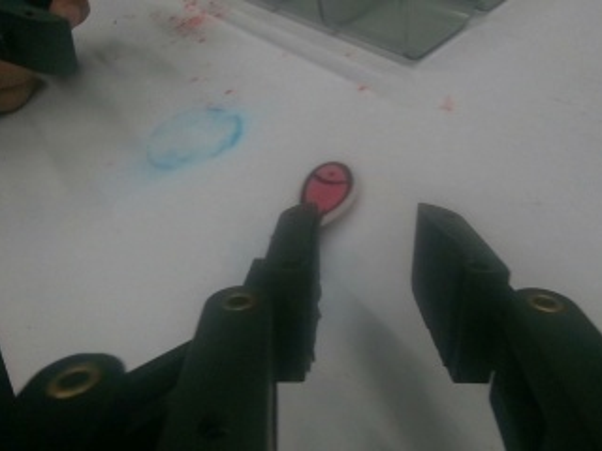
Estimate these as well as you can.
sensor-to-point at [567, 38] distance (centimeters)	19.1
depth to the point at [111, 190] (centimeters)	19.1
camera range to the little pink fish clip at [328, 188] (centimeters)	15.6
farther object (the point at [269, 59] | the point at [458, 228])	point at [269, 59]
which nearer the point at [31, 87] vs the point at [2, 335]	point at [2, 335]
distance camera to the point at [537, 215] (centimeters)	13.4
